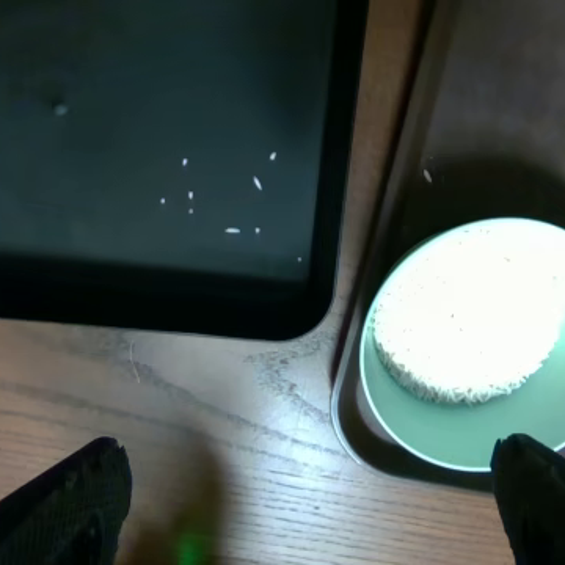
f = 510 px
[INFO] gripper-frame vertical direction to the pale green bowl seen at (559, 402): down
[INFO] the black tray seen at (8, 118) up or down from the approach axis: up
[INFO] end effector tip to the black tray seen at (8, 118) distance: 223 millimetres
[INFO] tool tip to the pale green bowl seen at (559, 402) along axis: 132 millimetres
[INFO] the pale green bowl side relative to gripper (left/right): right
